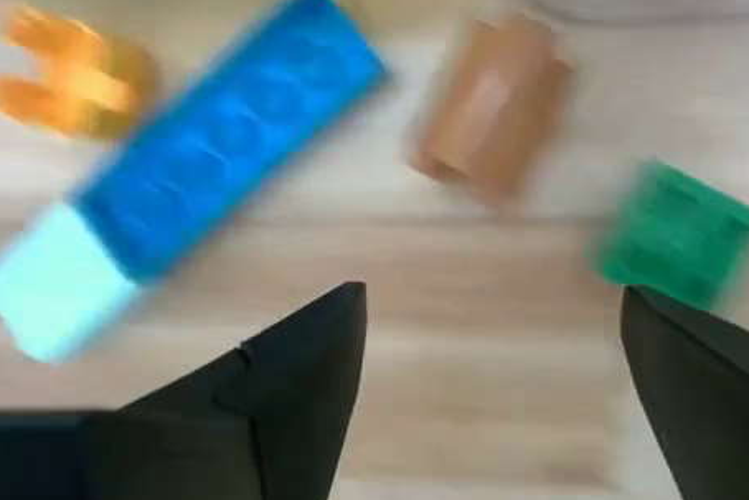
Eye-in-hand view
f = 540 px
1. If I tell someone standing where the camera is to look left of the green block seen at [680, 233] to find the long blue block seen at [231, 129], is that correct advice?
yes
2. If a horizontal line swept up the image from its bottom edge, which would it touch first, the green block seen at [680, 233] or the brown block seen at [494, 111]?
the green block
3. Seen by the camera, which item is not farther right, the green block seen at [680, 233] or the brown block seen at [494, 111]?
the brown block
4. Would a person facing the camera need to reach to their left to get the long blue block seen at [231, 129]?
no
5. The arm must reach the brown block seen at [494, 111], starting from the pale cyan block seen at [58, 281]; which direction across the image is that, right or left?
right
